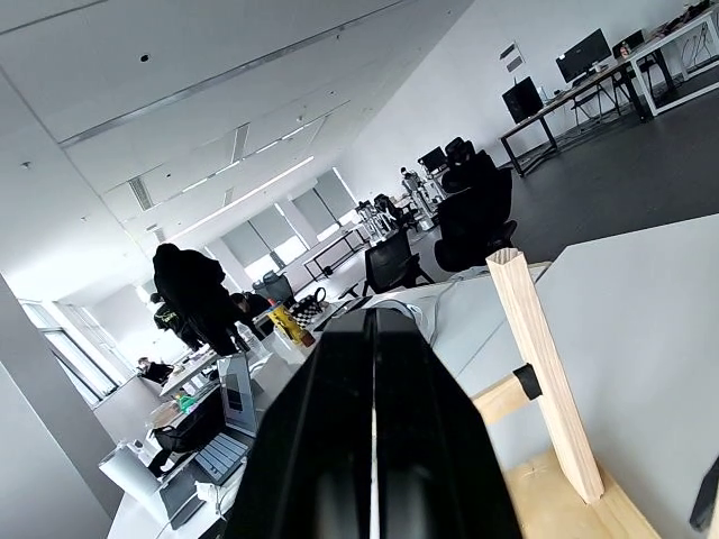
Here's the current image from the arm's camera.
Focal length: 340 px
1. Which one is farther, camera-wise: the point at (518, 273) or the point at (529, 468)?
point at (529, 468)
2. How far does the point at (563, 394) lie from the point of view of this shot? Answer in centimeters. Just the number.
28.1
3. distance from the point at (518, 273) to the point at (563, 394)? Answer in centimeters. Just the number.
11.3
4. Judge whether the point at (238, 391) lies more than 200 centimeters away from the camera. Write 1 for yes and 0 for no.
0
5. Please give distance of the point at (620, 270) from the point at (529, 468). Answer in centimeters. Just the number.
38.9
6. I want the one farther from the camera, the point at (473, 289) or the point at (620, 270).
point at (473, 289)
